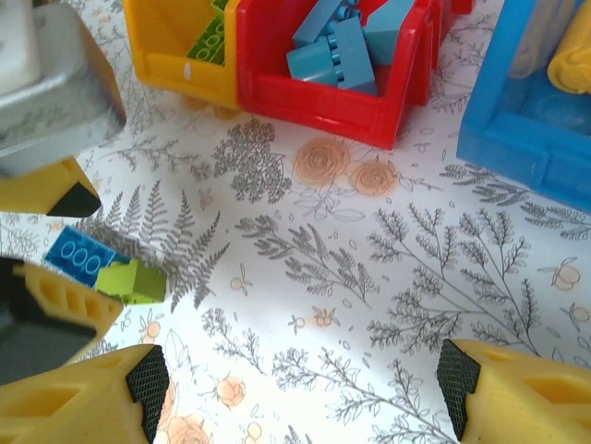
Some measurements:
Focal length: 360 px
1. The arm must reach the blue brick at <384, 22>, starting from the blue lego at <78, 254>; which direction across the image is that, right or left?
right
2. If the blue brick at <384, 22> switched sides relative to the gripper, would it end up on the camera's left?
yes
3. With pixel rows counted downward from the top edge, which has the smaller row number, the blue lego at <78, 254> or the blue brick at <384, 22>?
the blue brick
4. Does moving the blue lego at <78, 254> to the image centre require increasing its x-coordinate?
yes
